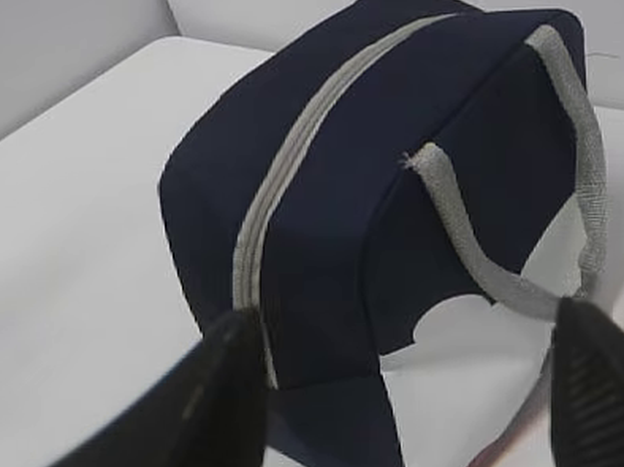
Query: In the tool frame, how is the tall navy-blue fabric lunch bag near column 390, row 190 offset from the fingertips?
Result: left: 0.3 cm, then down: 5.7 cm, then forward: 18.9 cm
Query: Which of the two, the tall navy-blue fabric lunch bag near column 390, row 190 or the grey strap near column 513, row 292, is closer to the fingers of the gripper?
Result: tall navy-blue fabric lunch bag
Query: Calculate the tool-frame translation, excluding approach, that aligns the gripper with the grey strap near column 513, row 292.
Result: right: 5.2 cm, then down: 11.4 cm
